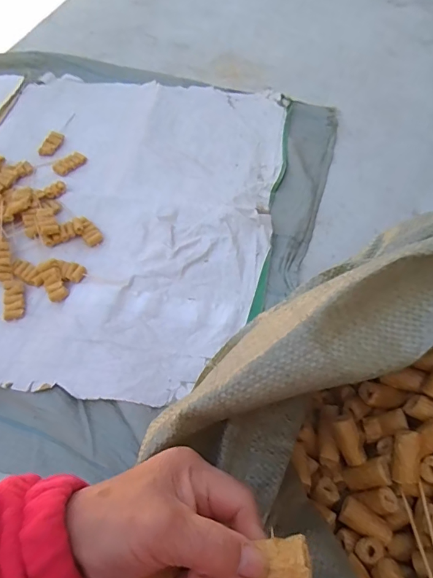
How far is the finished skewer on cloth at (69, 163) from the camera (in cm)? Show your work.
Edges: (54, 172), (84, 155)
Real size ≈ 9.6 cm
Size in the image = sqrt((84 - 54)^2 + (172 - 155)^2) = 34 px
Focal length ≈ 430 px
Distance = focal length * real size / size in the image = 430 * 9.6 / 34 = 121.4 cm
